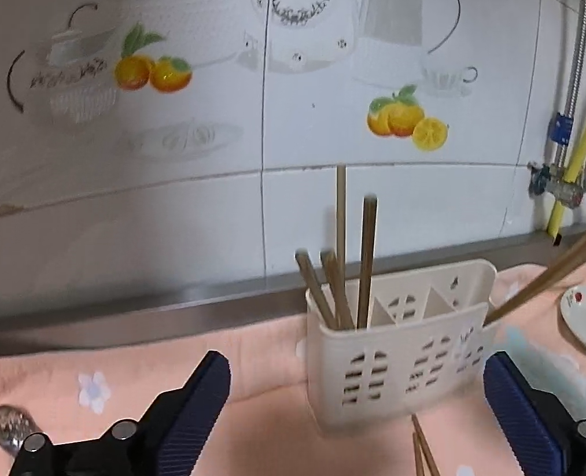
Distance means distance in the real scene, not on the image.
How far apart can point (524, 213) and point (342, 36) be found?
1.202ft

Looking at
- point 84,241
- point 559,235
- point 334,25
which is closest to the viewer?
point 334,25

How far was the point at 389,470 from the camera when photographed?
26.7 cm

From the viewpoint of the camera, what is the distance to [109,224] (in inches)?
11.58

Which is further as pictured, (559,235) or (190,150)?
(559,235)

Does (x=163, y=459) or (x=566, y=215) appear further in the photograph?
(x=566, y=215)

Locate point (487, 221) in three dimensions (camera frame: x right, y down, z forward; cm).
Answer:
(25.6, -2.5, 42.3)

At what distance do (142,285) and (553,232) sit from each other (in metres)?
0.575

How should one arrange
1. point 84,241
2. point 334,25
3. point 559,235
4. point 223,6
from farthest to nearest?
1. point 559,235
2. point 84,241
3. point 334,25
4. point 223,6

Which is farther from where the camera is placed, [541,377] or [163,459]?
[541,377]

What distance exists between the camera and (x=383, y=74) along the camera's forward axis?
30.3 centimetres

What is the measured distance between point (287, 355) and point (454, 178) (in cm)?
27.2

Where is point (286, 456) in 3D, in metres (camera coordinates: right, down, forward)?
(-0.014, 0.202, 0.289)

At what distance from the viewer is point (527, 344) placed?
399 millimetres

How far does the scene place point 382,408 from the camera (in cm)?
30.0

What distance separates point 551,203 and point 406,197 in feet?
0.945

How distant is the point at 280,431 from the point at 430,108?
360 millimetres

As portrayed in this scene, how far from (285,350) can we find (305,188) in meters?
0.163

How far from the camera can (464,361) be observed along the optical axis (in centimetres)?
30.7

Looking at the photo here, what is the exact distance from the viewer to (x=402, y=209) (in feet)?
1.232

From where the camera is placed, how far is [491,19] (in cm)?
29.6

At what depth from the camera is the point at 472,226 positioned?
1.374 feet

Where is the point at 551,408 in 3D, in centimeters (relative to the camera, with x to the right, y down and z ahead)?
(6.3, 4.3, 6.4)
